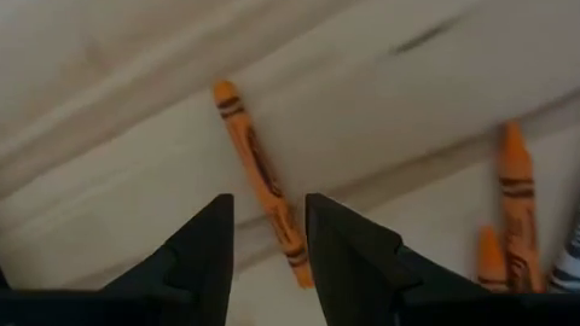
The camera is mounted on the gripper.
> Give me the side offset to the single orange crayon @ x=259, y=168, measured from the fingertips.
4 mm left
> How far is the single orange crayon @ x=259, y=168 in front of your fingers, counting only the direction they point?
42 mm
